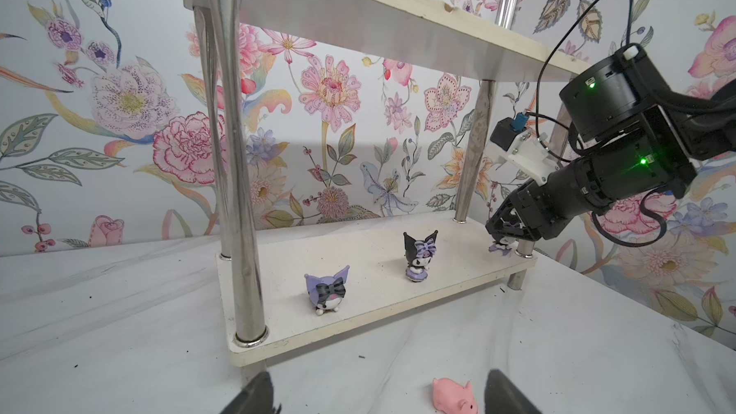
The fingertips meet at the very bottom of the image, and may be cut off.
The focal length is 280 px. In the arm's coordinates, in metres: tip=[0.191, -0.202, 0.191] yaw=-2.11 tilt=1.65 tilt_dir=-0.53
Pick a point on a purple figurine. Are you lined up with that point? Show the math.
Purple figurine: at (328, 287)
Going straight down, the gripper lands: below the picture
Offset right in the picture ≈ -0.041 m
Offset up in the picture ≈ 0.175 m
Picture right, in the arm's axes = (cos(yaw), sin(yaw)) = (cos(-2.11), sin(-2.11)) = (-0.513, -0.858)
Picture up, in the arm's axes = (-sin(yaw), cos(yaw)) = (0.858, -0.513)
Move = offset right × picture right + offset up × picture up = -0.041 × (-0.513, -0.858) + 0.175 × (0.858, -0.513) = (0.171, -0.055) m
Target = tip + move = (0.191, -0.202) + (0.171, -0.055) = (0.362, -0.257) m
Length of the move = √(0.171² + (-0.055)²) = 0.180 m
Lined up (within 0.02 m)? 0.180 ≥ 0.02, so no
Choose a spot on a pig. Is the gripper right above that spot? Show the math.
Pig: at (454, 398)
Going straight down, the gripper lands: below the picture
Offset right in the picture ≈ 0.098 m
Offset up in the picture ≈ 0.130 m
Picture right, in the arm's axes = (cos(yaw), sin(yaw)) = (cos(-2.11), sin(-2.11)) = (-0.513, -0.858)
Picture up, in the arm's axes = (-sin(yaw), cos(yaw)) = (0.858, -0.513)
Move = offset right × picture right + offset up × picture up = 0.098 × (-0.513, -0.858) + 0.130 × (0.858, -0.513) = (0.061, -0.151) m
Target = tip + move = (0.191, -0.202) + (0.061, -0.151) = (0.252, -0.353) m
Length of the move = √(0.061² + (-0.151)²) = 0.163 m
Lined up (within 0.02 m)? 0.163 ≥ 0.02, so no
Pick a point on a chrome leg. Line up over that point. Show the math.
Chrome leg: at (246, 275)
Going straight down, the gripper lands: below the picture
Offset right in the picture ≈ -0.105 m
Offset up in the picture ≈ 0.134 m
Picture right, in the arm's axes = (cos(yaw), sin(yaw)) = (cos(-2.11), sin(-2.11)) = (-0.513, -0.858)
Picture up, in the arm's axes = (-sin(yaw), cos(yaw)) = (0.858, -0.513)
Move = offset right × picture right + offset up × picture up = -0.105 × (-0.513, -0.858) + 0.134 × (0.858, -0.513) = (0.169, 0.021) m
Target = tip + move = (0.191, -0.202) + (0.169, 0.021) = (0.360, -0.181) m
Length of the move = √(0.169² + 0.021²) = 0.170 m
Lined up before the move (within 0.02 m)? 0.170 ≥ 0.02, so no
